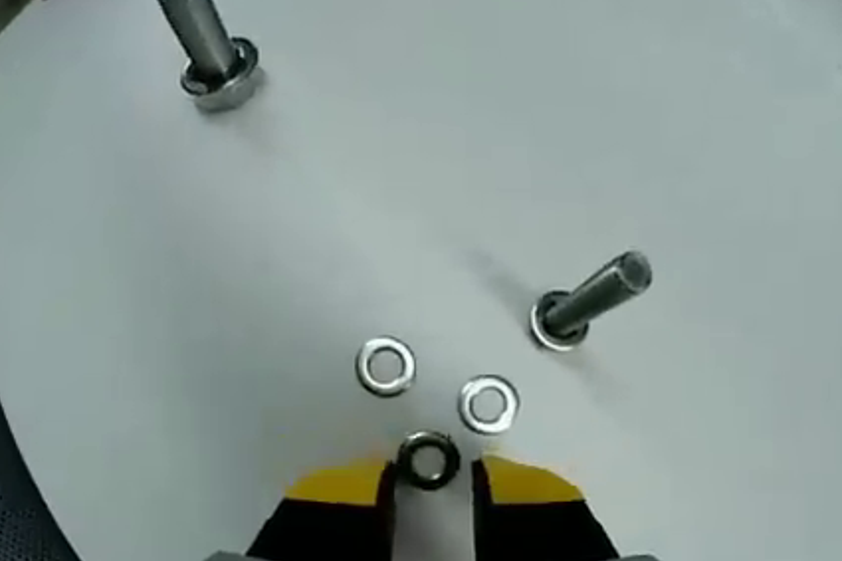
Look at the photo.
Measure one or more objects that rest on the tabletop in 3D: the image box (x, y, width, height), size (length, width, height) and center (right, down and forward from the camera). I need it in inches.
- silver metal bolt: [531, 252, 121, 99], [0.7, 0.6, 2.5], [1.7, 0.3, 4.2] in

